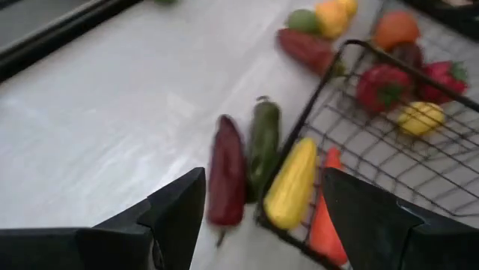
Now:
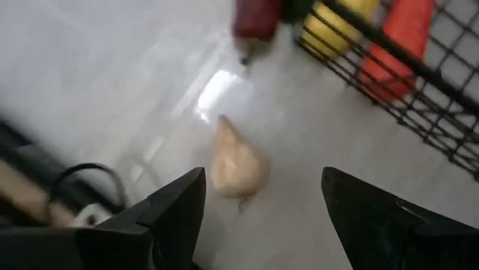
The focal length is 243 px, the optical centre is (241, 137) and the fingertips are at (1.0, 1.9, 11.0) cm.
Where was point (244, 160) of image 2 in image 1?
out of view
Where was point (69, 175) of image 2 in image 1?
out of view
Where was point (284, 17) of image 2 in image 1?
[247, 201]
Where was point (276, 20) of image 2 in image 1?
[243, 209]
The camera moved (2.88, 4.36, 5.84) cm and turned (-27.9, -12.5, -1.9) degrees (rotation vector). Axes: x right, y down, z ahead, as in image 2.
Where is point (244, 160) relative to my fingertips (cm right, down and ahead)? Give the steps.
In image 1: out of view, so can't triangulate
Estimated depth ~ 19.2 cm
Right of the camera = (x - centre x) * depth / focal length = (244 - 241) * 19.2 / 243 = 0.2 cm
Down from the camera = (y - centre y) * depth / focal length = (160 - 137) * 19.2 / 243 = 1.8 cm
Offset = (right, down, depth) - fingertips = (0.2, 1.8, 19.2) - (1.0, 1.9, 11.0) = (-0.8, -0.1, 8.2) cm
If I closed now, would that point be between the fingertips? no
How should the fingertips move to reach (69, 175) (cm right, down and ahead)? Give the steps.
In image 1: out of view, so can't triangulate
Estimated depth ~ 21.1 cm
Right of the camera ~ -15.2 cm
Down from the camera ~ 3.4 cm
Offset = (right, down, depth) - fingertips = (-15.2, 3.4, 21.1) - (1.0, 1.9, 11.0) = (-16.2, 1.5, 10.1) cm
If I closed now, would that point be between the fingertips? no
